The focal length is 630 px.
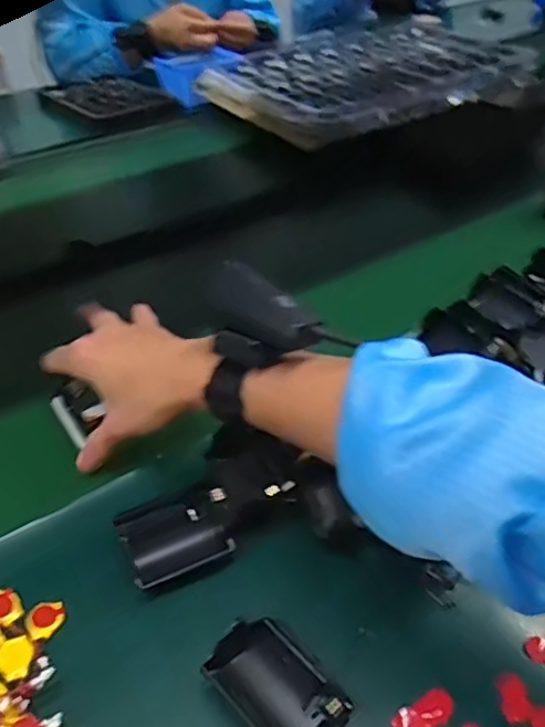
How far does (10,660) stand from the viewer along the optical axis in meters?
0.36

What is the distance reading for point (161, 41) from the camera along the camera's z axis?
116.6 cm

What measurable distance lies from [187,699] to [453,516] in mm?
188

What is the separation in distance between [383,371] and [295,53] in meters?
0.98

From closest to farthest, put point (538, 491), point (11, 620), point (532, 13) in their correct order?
point (538, 491) → point (11, 620) → point (532, 13)

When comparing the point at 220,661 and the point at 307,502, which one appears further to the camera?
the point at 307,502

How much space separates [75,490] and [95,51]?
990 millimetres

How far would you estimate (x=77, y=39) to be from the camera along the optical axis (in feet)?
3.81

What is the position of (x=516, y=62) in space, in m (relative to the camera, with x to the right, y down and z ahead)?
(0.409, -0.504, 1.071)

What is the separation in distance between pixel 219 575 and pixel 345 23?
5.566ft

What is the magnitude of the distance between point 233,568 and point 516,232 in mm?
600

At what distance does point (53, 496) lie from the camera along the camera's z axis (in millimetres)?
456

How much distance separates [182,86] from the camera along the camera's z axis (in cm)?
106.0

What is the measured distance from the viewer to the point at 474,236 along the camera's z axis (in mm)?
846

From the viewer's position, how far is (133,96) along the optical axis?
1075 millimetres

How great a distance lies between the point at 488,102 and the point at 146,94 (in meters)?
0.55

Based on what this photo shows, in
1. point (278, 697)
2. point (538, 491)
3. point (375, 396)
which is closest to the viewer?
point (538, 491)

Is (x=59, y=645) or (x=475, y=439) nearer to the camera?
(x=475, y=439)

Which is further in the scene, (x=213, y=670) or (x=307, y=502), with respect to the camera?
(x=307, y=502)

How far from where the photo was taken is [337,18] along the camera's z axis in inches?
66.93

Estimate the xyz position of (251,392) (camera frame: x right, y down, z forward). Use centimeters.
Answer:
(-1.2, 1.7, 36.3)

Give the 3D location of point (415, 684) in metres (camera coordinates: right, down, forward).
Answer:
(0.082, 0.185, 0.360)

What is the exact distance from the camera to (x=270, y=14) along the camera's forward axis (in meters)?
1.41
